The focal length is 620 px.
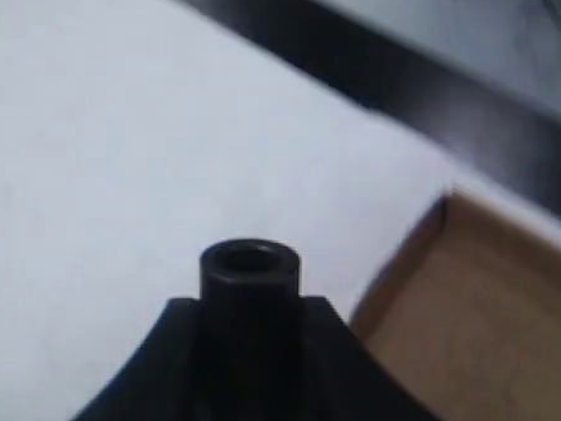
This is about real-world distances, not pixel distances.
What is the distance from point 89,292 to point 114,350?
0.179ft

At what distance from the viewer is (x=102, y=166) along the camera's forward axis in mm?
551

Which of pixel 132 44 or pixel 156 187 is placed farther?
pixel 132 44

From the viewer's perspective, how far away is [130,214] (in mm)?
526

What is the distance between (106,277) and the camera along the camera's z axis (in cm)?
50.7

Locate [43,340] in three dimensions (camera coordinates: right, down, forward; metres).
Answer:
(-0.189, 0.104, 0.494)

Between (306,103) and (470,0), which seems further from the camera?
(470,0)

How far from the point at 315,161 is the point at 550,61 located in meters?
1.02

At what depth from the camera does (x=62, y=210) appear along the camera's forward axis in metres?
0.54

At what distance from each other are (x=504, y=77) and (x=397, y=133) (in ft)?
3.06

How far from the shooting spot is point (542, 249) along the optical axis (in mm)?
423

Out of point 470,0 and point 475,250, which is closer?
point 475,250

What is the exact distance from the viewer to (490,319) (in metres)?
0.44

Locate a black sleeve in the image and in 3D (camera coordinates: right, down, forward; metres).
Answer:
(248, 274), at (-0.005, 0.011, 0.104)

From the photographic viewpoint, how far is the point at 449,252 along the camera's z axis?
466 millimetres

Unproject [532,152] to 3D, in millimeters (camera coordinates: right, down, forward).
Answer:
(194, -45, 488)

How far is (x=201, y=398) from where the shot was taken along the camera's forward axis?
0.359ft

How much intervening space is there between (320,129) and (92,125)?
216 mm
